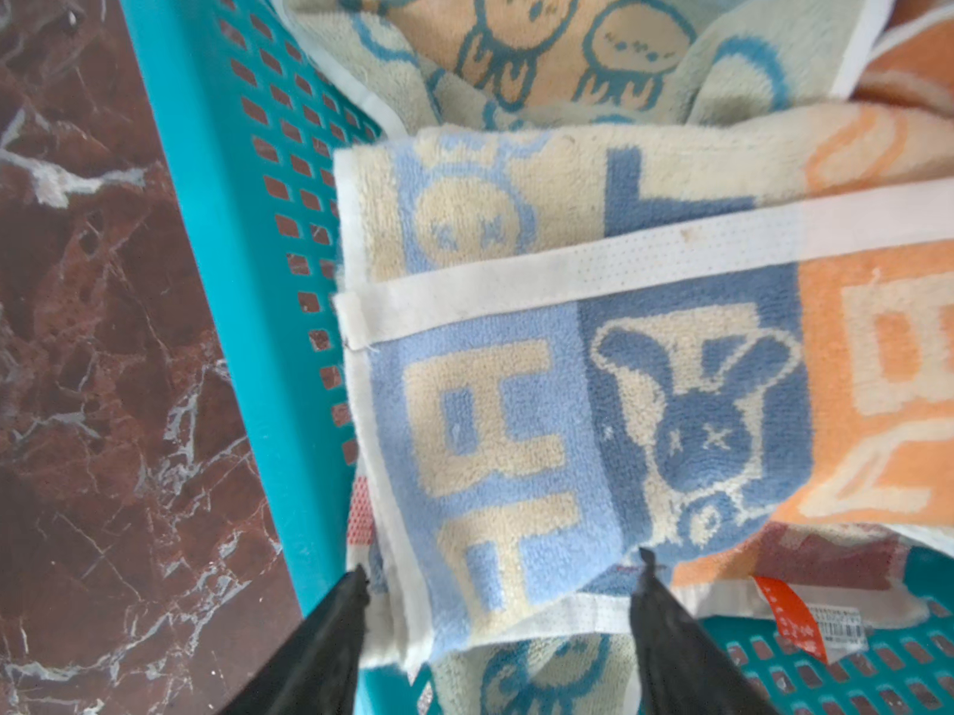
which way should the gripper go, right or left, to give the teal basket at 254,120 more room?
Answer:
right
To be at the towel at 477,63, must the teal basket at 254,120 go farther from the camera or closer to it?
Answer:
farther
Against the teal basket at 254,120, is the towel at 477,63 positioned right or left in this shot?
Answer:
right
